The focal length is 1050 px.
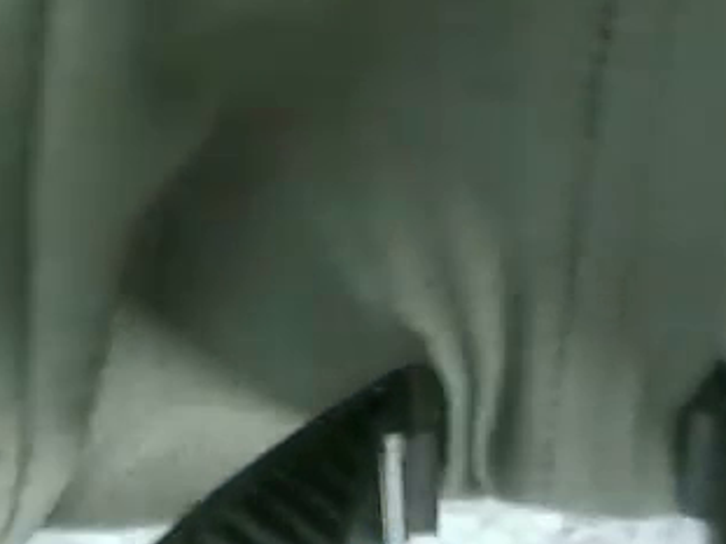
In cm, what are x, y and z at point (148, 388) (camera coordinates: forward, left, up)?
(12.3, 2.4, -1.3)

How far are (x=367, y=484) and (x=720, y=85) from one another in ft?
0.180

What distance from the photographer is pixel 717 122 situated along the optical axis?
0.104m

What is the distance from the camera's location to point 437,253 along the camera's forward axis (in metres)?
0.113

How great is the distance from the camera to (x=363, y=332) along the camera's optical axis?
117mm

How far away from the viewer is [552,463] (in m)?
0.119

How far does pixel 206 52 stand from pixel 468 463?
2.12 inches

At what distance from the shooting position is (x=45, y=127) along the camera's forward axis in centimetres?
11.1

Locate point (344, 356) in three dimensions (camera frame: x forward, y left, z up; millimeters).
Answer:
(119, 2, -9)

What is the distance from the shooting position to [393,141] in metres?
0.109

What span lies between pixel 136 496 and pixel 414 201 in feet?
0.160

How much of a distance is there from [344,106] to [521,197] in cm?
2.1

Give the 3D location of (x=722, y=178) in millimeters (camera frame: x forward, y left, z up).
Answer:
(106, -37, 10)

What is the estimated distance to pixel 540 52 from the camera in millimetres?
104

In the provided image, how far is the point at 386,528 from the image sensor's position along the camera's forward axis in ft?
0.383

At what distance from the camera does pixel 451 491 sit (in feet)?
0.405

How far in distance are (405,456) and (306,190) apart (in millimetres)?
30
